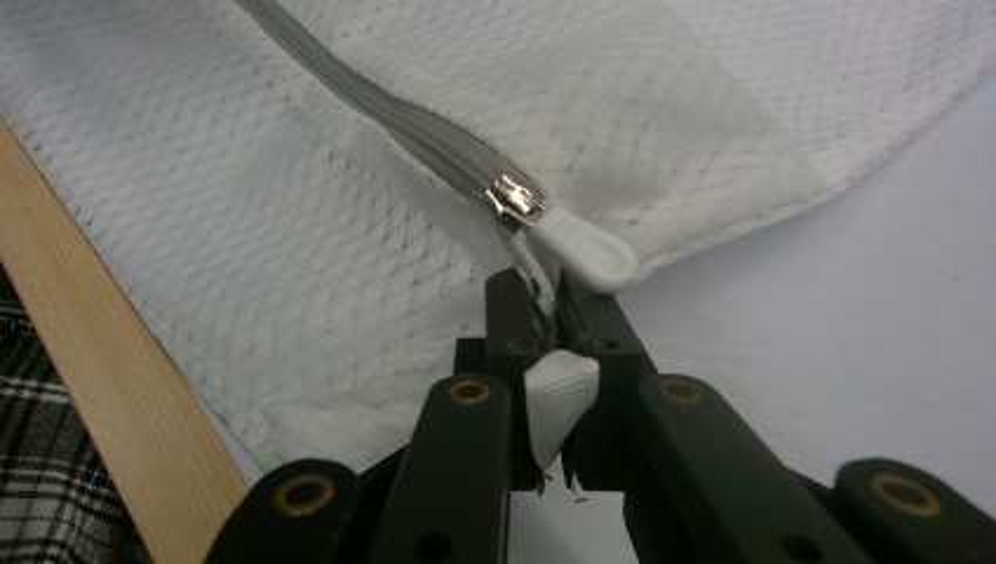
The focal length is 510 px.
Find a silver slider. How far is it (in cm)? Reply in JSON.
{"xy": [520, 205], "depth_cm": 9.7}
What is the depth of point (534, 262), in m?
0.099
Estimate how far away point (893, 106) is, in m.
0.163
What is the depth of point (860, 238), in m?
0.148
